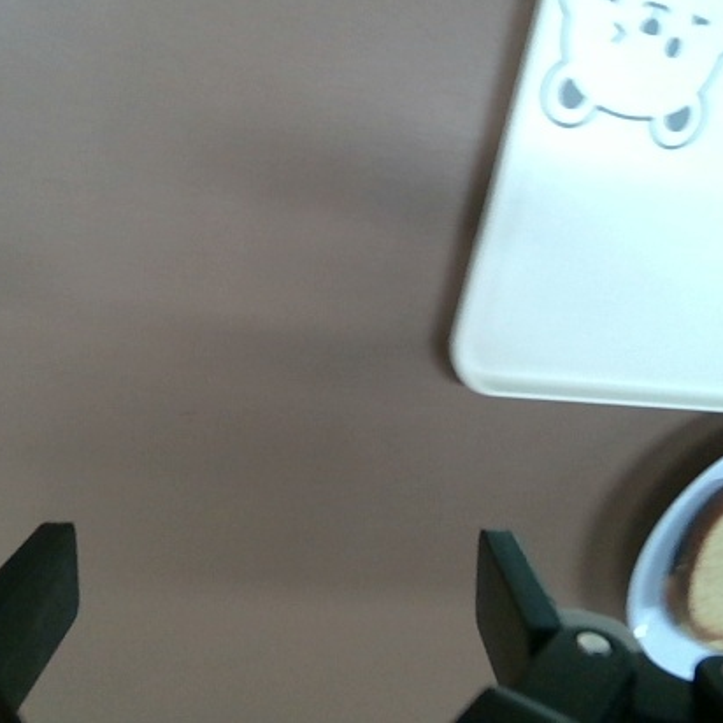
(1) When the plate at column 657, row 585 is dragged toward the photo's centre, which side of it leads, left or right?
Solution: left
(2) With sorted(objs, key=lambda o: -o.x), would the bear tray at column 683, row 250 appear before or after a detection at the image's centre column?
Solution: before
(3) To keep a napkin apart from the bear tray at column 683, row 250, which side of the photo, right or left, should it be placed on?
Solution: left
